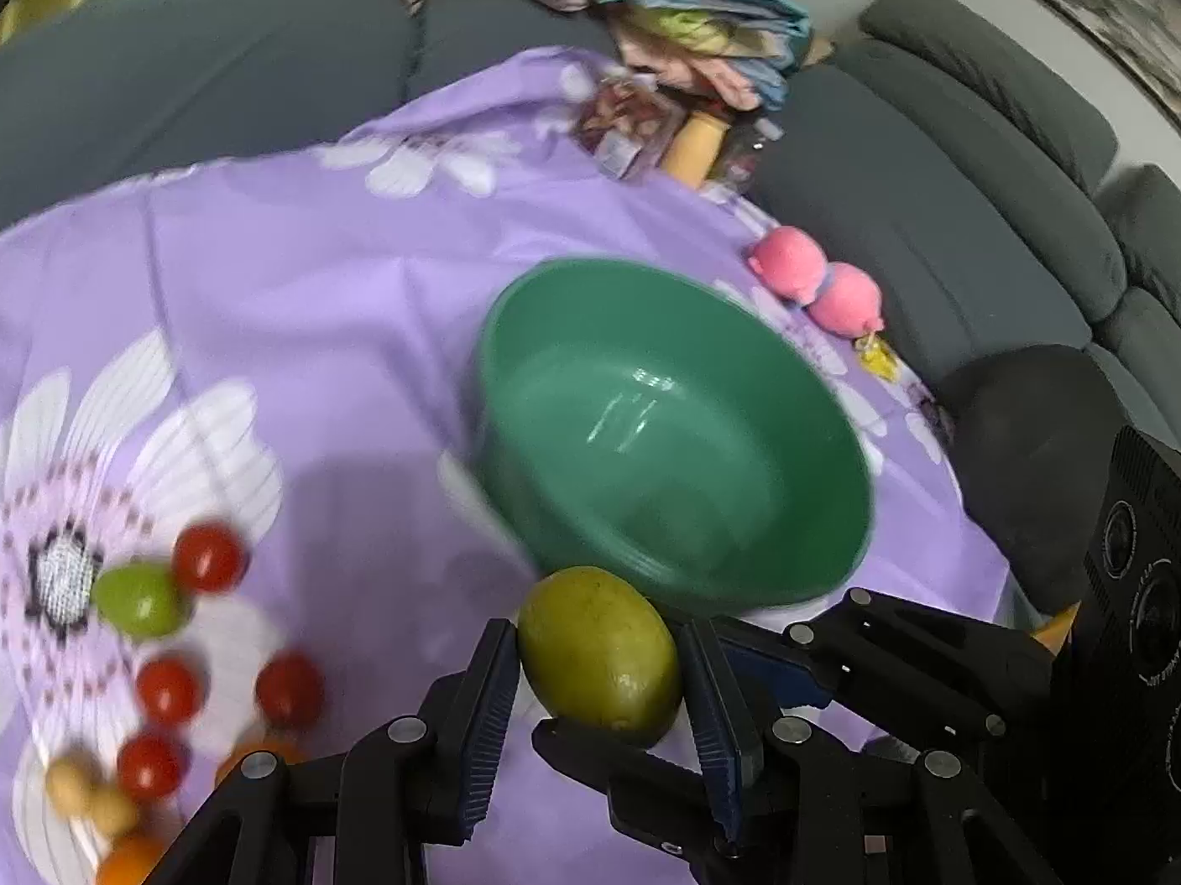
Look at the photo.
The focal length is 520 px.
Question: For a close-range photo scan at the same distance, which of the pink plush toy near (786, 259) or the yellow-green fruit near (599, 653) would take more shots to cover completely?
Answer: the pink plush toy

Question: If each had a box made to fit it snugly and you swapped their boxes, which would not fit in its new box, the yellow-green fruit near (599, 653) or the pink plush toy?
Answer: the pink plush toy

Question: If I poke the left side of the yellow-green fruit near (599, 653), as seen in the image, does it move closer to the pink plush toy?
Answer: yes

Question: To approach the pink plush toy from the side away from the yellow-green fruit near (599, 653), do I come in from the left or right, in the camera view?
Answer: right

